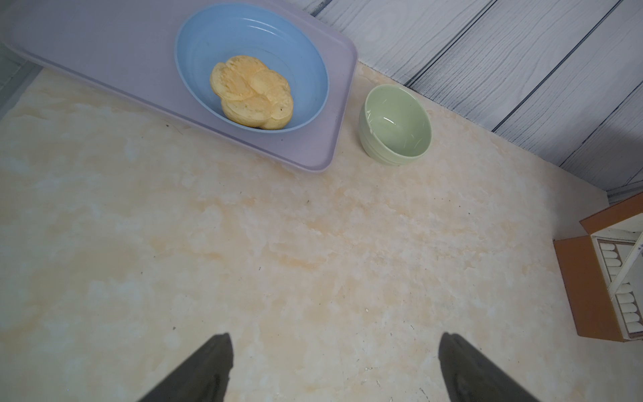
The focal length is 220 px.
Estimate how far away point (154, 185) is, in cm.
24.9
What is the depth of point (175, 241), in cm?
24.2
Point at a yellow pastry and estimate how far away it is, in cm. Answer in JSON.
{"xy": [251, 88], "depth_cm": 27.9}
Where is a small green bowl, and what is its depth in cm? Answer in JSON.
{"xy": [394, 118], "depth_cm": 35.7}
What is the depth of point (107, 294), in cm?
21.3
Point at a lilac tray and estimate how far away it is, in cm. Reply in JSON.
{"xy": [108, 42], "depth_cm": 26.4}
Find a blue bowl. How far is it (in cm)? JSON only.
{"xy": [226, 31], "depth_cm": 31.6}
